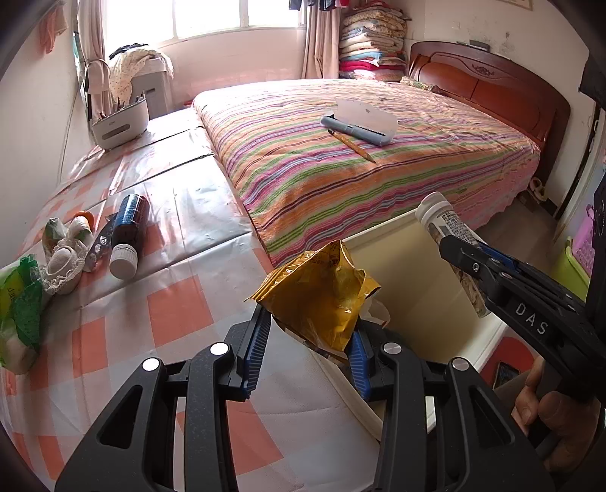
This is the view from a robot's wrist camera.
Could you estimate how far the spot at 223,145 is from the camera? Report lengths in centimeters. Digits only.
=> 47.6
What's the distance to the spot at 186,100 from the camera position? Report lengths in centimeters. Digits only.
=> 190.5
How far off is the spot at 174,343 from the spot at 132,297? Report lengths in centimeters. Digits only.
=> 7.4
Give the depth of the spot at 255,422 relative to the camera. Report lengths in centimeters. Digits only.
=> 11.5
